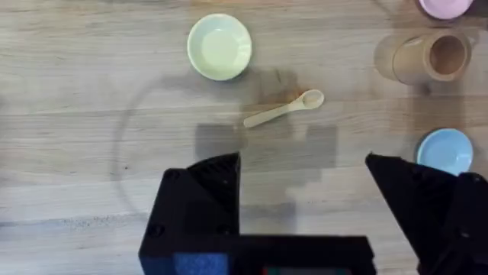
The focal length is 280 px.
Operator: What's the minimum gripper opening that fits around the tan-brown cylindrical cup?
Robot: 5.6 cm
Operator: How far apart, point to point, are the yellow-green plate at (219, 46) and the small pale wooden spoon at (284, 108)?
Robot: 11.5 cm
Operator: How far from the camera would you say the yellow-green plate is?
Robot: 35.2 cm
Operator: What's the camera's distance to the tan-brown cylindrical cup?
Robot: 31.8 cm
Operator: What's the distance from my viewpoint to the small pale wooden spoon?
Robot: 36.6 cm
